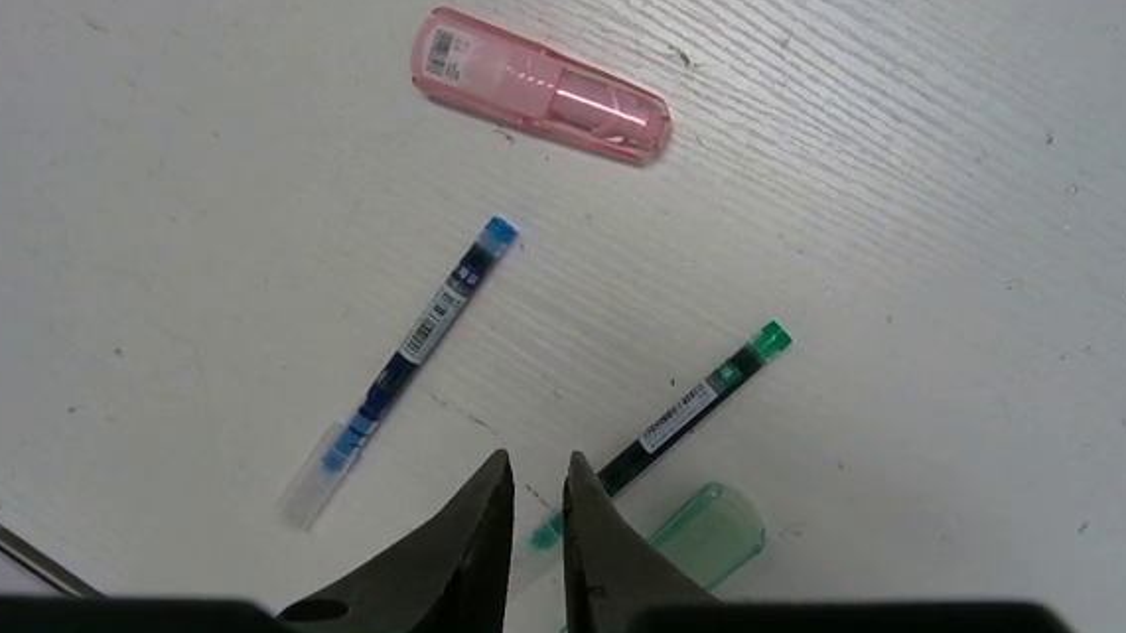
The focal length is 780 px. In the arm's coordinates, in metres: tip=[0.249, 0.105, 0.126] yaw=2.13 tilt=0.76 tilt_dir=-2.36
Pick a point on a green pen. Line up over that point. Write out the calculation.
Green pen: at (679, 415)
Spot straight below the gripper: (624, 381)
Gap right in the picture ≈ 0.020 m
Gap up in the picture ≈ -0.010 m
Picture right, in the arm's axes = (cos(yaw), sin(yaw)) = (cos(2.13), sin(2.13)) = (-0.531, 0.848)
Picture up, in the arm's axes = (-sin(yaw), cos(yaw)) = (-0.848, -0.531)
Move = gap right × picture right + gap up × picture up = 0.020 × (-0.531, 0.848) + (-0.010) × (-0.848, -0.531) = (-0.002, 0.022) m
New position = tip + move = (0.249, 0.105) + (-0.002, 0.022) = (0.247, 0.127) m
Distance to move = √((-0.002)² + 0.022²) = 0.022 m
Lined up before moving (within 0.02 m)? 0.022 ≥ 0.02, so no
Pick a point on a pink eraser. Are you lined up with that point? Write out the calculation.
Pink eraser: at (541, 85)
Spot straight below the gripper: (624, 381)
Gap right in the picture ≈ -0.025 m
Gap up in the picture ≈ 0.094 m
Picture right, in the arm's axes = (cos(yaw), sin(yaw)) = (cos(2.13), sin(2.13)) = (-0.531, 0.848)
Picture up, in the arm's axes = (-sin(yaw), cos(yaw)) = (-0.848, -0.531)
Move = gap right × picture right + gap up × picture up = -0.025 × (-0.531, 0.848) + 0.094 × (-0.848, -0.531) = (-0.066, -0.071) m
New position = tip + move = (0.249, 0.105) + (-0.066, -0.071) = (0.183, 0.034) m
Distance to move = √((-0.066)² + (-0.071)²) = 0.097 m
Lined up (within 0.02 m)? 0.097 ≥ 0.02, so no
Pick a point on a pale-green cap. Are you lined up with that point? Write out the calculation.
Pale-green cap: at (708, 533)
Spot straight below the gripper: (624, 381)
Gap right in the picture ≈ 0.030 m
Gap up in the picture ≈ -0.047 m
Picture right, in the arm's axes = (cos(yaw), sin(yaw)) = (cos(2.13), sin(2.13)) = (-0.531, 0.848)
Picture up, in the arm's axes = (-sin(yaw), cos(yaw)) = (-0.848, -0.531)
Move = gap right × picture right + gap up × picture up = 0.030 × (-0.531, 0.848) + (-0.047) × (-0.848, -0.531) = (0.024, 0.050) m
New position = tip + move = (0.249, 0.105) + (0.024, 0.050) = (0.273, 0.155) m
Distance to move = √(0.024² + 0.050²) = 0.055 m
Lined up (within 0.02 m)? 0.055 ≥ 0.02, so no
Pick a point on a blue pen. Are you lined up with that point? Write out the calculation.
Blue pen: at (397, 373)
Spot straight below the gripper: (624, 381)
Gap right in the picture ≈ -0.079 m
Gap up in the picture ≈ 0.001 m
Picture right, in the arm's axes = (cos(yaw), sin(yaw)) = (cos(2.13), sin(2.13)) = (-0.531, 0.848)
Picture up, in the arm's axes = (-sin(yaw), cos(yaw)) = (-0.848, -0.531)
Move = gap right × picture right + gap up × picture up = -0.079 × (-0.531, 0.848) + 0.001 × (-0.848, -0.531) = (0.041, -0.068) m
New position = tip + move = (0.249, 0.105) + (0.041, -0.068) = (0.290, 0.037) m
Distance to move = √(0.041² + (-0.068)²) = 0.079 m
Lined up (within 0.02 m)? 0.079 ≥ 0.02, so no
